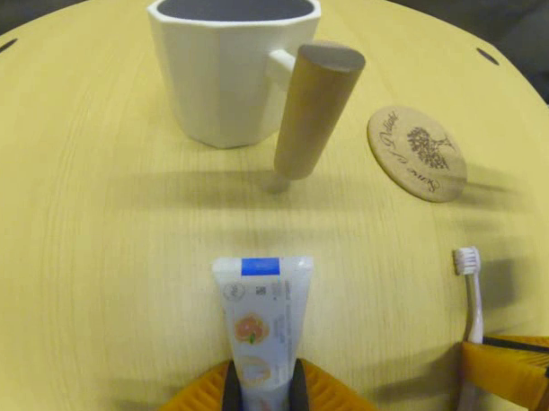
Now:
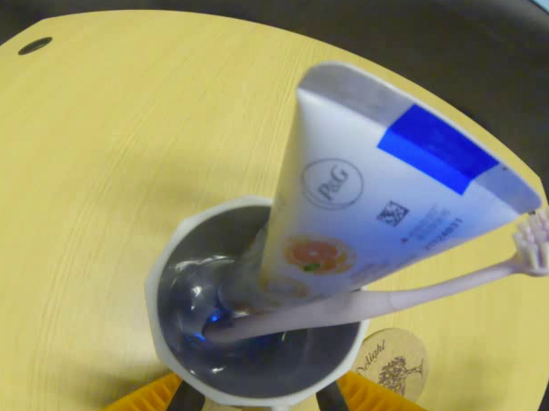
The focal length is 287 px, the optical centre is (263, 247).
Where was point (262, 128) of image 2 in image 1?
hidden
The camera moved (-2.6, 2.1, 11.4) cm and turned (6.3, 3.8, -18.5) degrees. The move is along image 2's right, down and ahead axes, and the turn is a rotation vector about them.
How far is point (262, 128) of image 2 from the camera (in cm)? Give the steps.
In image 1: hidden, so can't triangulate
Estimated depth ≈ 25.9 cm
